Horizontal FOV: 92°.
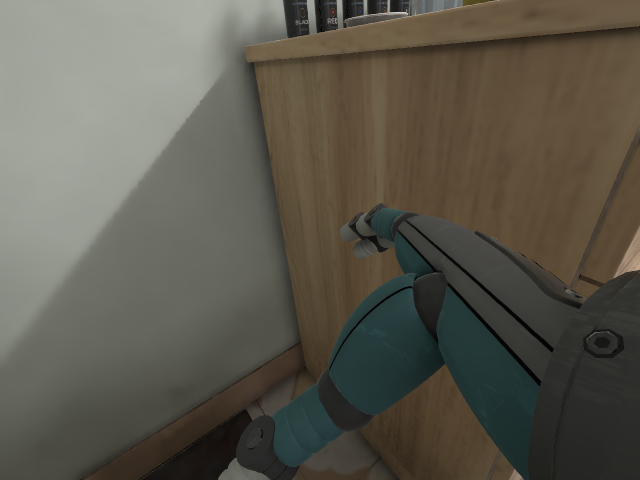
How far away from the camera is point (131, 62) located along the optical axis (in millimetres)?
420

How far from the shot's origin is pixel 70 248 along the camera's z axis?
458 millimetres

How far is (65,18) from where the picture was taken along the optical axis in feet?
1.208

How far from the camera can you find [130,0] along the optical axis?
0.396m

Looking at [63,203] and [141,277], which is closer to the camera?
[63,203]

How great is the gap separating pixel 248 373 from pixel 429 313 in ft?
2.660

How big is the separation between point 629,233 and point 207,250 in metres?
0.572

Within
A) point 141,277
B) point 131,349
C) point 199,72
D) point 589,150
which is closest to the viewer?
point 589,150

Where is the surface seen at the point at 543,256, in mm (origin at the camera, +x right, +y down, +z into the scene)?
(179, 13, 247)

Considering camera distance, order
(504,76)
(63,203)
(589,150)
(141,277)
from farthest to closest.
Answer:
1. (141,277)
2. (63,203)
3. (504,76)
4. (589,150)

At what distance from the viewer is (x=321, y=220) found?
512 millimetres

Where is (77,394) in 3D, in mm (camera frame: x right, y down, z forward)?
(-431, 274, 546)

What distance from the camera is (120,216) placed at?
0.481m

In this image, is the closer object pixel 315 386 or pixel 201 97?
pixel 315 386

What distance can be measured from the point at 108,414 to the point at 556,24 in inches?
32.73

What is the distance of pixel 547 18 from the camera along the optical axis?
0.183 m

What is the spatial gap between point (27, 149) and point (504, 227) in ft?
1.822

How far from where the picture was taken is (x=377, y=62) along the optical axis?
307 millimetres

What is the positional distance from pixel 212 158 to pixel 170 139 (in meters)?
0.071

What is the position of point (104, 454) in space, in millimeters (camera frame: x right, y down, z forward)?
(-438, 436, 625)

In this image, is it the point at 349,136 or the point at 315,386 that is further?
the point at 349,136

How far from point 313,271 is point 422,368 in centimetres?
54.0

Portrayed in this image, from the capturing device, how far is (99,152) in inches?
17.16
